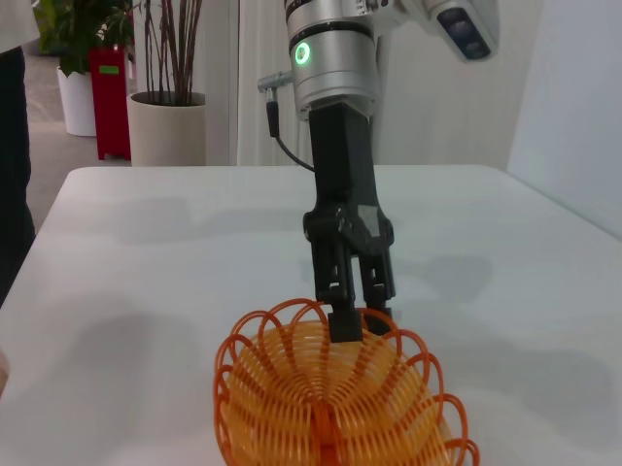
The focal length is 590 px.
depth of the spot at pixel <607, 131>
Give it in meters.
It's roughly 0.666 m from the lens.

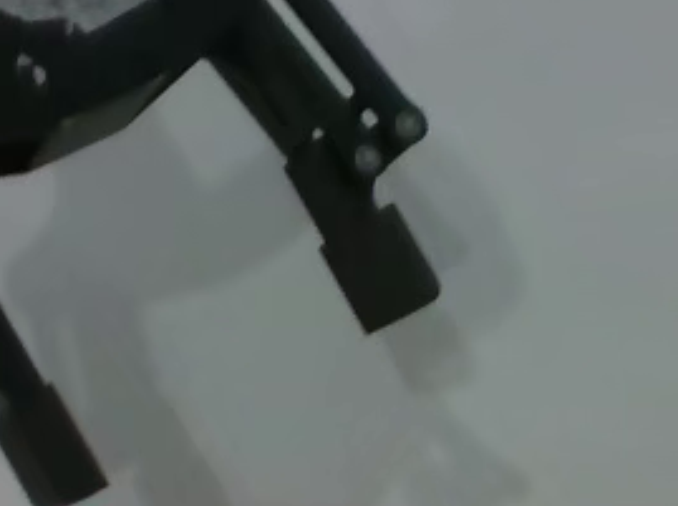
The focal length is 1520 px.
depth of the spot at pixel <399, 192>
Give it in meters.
It's roughly 0.354 m from the lens.

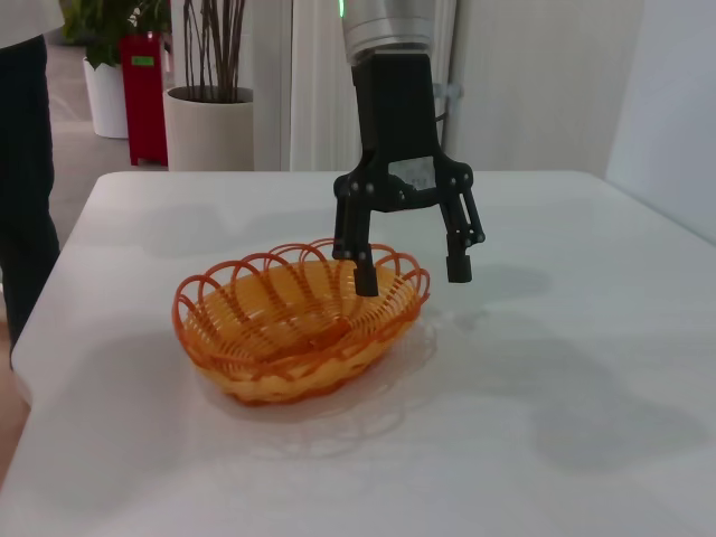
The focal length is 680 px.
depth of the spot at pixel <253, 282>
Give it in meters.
It's roughly 0.468 m from the lens.

